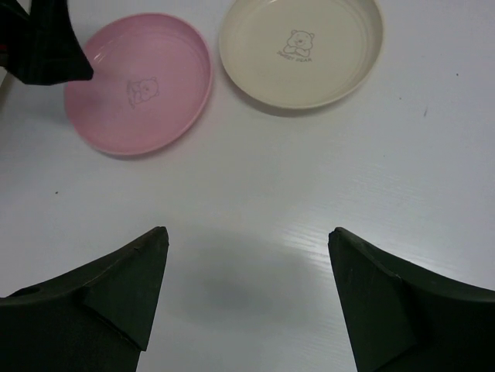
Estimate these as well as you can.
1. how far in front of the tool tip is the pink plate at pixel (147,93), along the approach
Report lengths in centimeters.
27.6 cm
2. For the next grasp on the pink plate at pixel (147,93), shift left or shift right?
left
